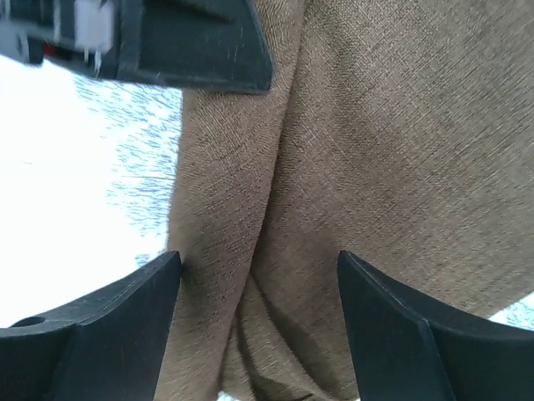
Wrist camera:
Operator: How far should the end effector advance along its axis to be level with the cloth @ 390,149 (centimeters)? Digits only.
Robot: 3.5
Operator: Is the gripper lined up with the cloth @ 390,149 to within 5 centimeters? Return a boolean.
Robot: false
